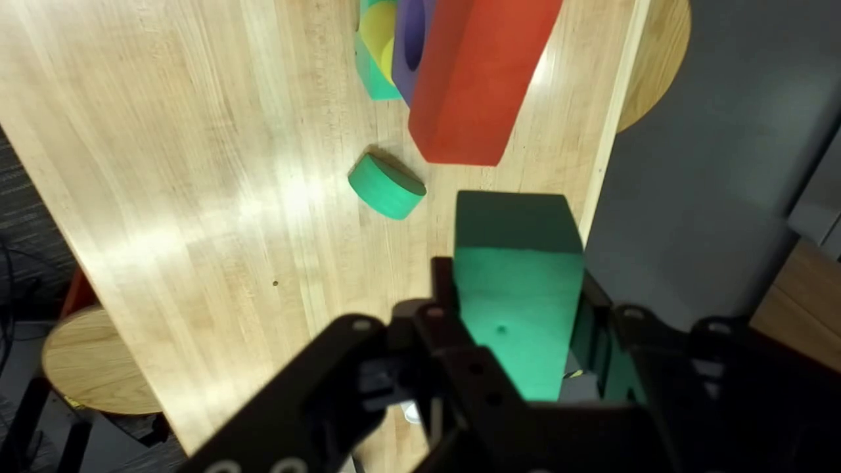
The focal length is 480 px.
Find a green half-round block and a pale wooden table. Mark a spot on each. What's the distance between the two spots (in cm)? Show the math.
Green half-round block: at (387, 189), depth ~ 48.4 cm
Pale wooden table: at (197, 230), depth ~ 49.9 cm
Offset across the image ~ 20.2 cm
Depth offset = 49.9 - 48.4 = 1.5 cm
Total distance = sqrt(offset across the image**2 + depth offset**2) = sqrt(20.2**2 + 1.5**2) = 20.3 cm
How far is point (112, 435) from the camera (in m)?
1.821
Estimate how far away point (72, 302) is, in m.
0.972
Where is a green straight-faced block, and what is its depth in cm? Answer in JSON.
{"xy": [515, 309], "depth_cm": 14.9}
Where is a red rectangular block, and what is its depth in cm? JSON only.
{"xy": [483, 79], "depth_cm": 19.3}
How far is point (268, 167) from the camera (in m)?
0.479
